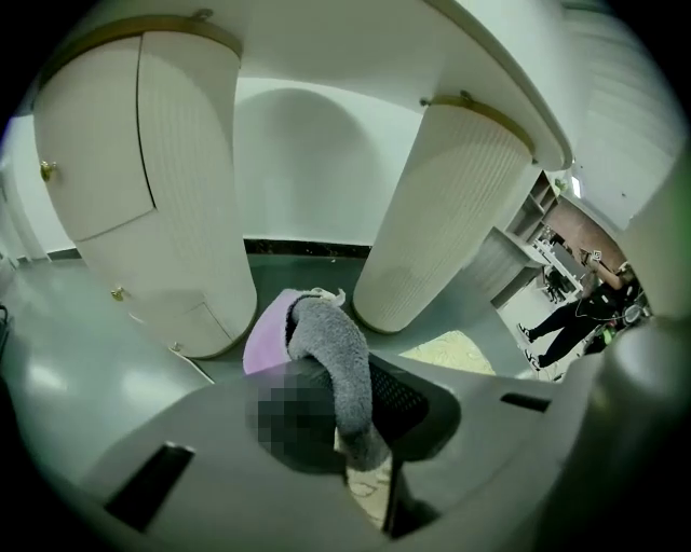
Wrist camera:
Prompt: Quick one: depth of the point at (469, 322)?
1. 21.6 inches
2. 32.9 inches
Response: 2.

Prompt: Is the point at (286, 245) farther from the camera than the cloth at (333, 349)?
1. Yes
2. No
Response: 1.

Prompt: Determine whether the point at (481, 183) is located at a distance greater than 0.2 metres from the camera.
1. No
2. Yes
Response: 2.

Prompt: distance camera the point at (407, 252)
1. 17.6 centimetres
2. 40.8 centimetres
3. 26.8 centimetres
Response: 2.

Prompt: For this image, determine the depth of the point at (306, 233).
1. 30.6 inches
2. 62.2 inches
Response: 1.

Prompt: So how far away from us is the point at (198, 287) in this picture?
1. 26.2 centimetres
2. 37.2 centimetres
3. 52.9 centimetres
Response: 1.

